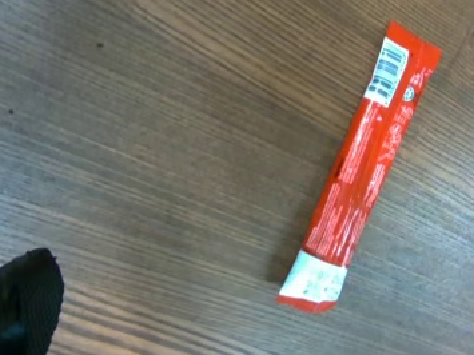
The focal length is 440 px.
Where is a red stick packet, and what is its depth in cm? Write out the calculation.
Pixel: (409, 56)
Edge pixels: (303, 309), (416, 37)
Apparent span = √((416 - 303)² + (309 - 37)²) = 295 px
Physical span ≈ 15.3 cm
Depth = focal length · physical span / apparent span = 440 · 15.3 / 295 = 22.8 cm
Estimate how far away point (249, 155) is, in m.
0.214
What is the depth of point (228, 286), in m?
0.222
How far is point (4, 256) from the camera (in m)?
0.190
